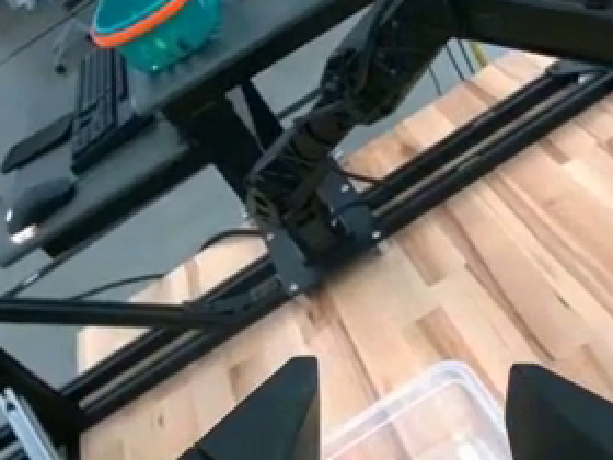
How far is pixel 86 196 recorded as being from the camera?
110.6 cm

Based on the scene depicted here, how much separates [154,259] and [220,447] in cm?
270.1

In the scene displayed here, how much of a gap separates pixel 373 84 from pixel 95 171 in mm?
775

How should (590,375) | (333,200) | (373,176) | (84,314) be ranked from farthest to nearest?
1. (373,176)
2. (333,200)
3. (84,314)
4. (590,375)

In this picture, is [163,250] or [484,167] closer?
[484,167]

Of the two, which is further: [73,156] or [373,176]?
[73,156]

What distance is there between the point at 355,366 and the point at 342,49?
328mm

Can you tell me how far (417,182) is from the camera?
2.686 feet

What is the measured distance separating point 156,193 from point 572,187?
0.625 metres

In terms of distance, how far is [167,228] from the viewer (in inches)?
108.50

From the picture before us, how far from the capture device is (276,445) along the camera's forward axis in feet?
0.243

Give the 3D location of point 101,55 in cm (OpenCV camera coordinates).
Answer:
(-40.7, -34.6, 145.4)

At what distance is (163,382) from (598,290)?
48.4cm

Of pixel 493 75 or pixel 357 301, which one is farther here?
pixel 493 75

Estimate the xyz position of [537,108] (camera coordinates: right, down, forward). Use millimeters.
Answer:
(263, -138, 803)

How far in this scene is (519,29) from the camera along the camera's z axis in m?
0.391

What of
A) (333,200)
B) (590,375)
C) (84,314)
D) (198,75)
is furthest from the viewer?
(198,75)

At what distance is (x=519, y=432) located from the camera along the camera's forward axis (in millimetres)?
97

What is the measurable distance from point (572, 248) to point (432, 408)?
0.704 feet

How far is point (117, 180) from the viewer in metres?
1.092

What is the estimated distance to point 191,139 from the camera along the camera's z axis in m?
1.068

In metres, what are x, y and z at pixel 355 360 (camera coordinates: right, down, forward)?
(0.049, 0.129, 0.692)

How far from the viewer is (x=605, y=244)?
25.17 inches
